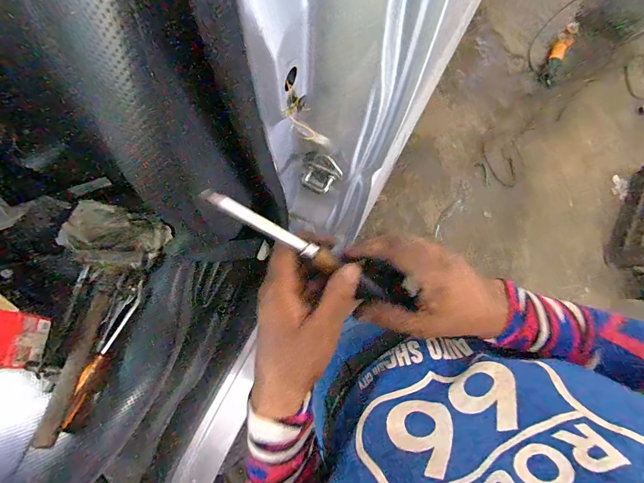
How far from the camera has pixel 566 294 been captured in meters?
1.541

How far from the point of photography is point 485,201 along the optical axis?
5.009ft

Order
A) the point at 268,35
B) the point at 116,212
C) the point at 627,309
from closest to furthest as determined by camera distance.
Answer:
the point at 268,35 < the point at 116,212 < the point at 627,309

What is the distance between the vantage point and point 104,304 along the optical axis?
0.490 m

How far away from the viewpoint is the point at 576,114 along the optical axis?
154.0 cm

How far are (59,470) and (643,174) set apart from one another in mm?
1904

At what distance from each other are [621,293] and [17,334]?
1.916 meters

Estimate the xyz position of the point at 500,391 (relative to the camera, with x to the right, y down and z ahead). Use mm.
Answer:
(137, 115, 251)

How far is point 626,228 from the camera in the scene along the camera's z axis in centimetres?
133.3

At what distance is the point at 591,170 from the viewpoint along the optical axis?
150.7cm

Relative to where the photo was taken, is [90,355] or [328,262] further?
[90,355]

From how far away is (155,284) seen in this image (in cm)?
52.3

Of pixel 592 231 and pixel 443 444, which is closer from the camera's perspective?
pixel 443 444

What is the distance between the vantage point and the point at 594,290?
1.461 metres

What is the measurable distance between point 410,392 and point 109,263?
47.0 centimetres

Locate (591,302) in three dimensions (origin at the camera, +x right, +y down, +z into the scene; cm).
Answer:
(119.8, 27.3, 146.2)

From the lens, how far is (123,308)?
490 millimetres

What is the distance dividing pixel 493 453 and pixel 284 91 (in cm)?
29.2

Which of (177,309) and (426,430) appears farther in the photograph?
(177,309)

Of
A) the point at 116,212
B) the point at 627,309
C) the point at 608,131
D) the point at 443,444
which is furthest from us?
the point at 608,131

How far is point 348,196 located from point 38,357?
19.42 inches

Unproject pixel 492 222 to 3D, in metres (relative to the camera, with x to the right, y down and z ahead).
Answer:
(0.820, -0.090, 1.582)

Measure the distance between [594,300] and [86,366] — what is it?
1.834m
